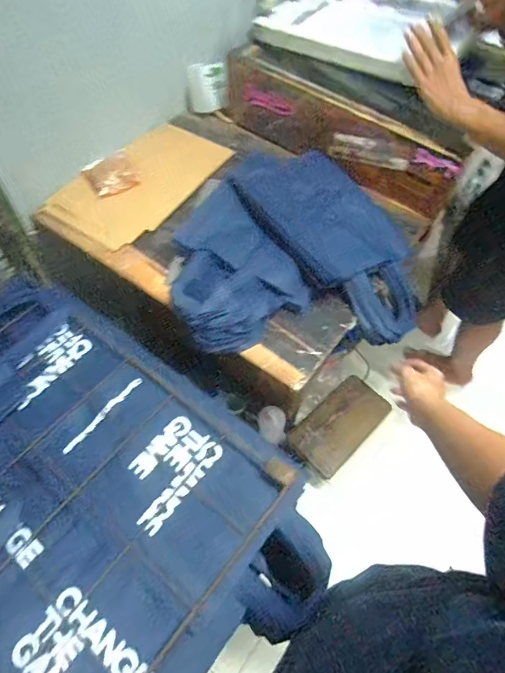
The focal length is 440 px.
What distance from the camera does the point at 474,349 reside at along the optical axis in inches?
57.33

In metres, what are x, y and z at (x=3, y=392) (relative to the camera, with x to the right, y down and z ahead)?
(-0.393, 0.089, 0.688)

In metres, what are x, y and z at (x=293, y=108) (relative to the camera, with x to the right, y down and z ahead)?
(0.095, -0.526, 1.004)

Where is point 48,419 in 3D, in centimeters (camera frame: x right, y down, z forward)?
(-31.4, 12.8, 66.9)

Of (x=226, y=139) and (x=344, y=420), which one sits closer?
(x=226, y=139)

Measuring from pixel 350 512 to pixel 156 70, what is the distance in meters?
1.358

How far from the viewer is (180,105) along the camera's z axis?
3.679ft

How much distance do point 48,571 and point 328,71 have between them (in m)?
1.085

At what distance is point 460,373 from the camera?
5.078 feet

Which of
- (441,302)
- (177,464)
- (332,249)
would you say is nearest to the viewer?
(177,464)

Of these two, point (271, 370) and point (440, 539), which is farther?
point (440, 539)

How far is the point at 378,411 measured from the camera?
1.433 meters

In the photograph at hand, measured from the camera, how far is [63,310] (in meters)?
0.774

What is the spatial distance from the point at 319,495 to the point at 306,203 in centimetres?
95.0

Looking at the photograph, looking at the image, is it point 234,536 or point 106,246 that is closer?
point 234,536

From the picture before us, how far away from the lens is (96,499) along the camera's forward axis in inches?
23.89

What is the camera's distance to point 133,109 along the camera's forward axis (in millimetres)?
1096

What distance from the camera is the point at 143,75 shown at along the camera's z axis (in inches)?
42.33

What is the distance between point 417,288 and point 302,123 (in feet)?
2.795

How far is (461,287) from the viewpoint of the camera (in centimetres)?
150.1

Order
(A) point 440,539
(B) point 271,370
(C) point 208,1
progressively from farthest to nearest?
1. (A) point 440,539
2. (C) point 208,1
3. (B) point 271,370

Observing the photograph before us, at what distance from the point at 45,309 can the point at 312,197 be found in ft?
1.835

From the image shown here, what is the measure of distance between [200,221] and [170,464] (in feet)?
1.695
